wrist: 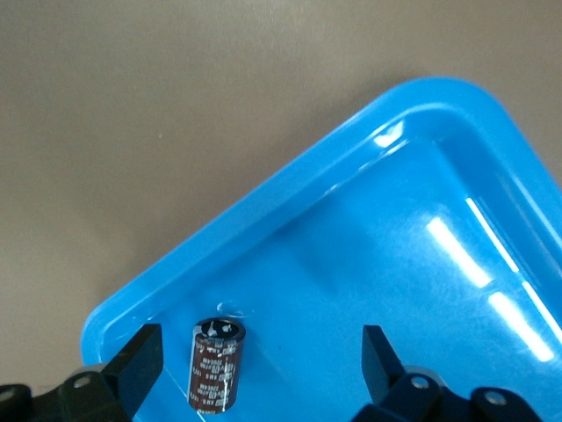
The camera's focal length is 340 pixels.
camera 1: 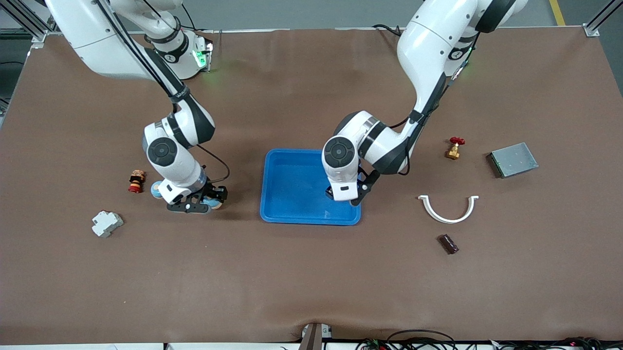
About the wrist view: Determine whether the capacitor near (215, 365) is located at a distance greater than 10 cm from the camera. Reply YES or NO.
YES
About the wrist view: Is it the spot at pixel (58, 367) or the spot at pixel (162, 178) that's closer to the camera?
the spot at pixel (162, 178)
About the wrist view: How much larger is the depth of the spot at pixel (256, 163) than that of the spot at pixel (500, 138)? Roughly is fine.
approx. 5 cm
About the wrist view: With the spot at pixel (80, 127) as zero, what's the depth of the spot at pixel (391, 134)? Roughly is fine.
approx. -5 cm
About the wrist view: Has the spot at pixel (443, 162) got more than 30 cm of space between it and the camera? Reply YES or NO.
NO
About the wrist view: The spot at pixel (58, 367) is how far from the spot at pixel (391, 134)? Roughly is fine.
approx. 28 cm
